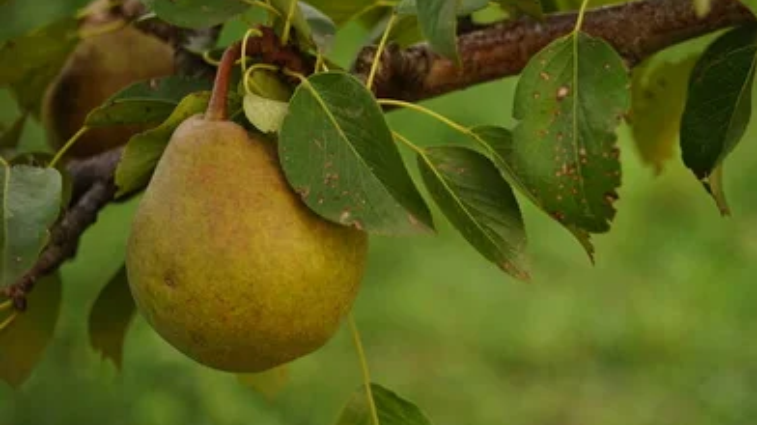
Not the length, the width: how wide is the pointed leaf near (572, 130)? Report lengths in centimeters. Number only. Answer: 3.3
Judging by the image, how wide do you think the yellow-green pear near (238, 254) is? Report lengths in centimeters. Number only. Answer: 7.7
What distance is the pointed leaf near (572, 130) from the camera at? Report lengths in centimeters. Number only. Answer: 68.2
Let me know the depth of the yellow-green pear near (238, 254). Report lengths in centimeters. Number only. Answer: 67.1
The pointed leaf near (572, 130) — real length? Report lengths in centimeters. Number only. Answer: 6.0
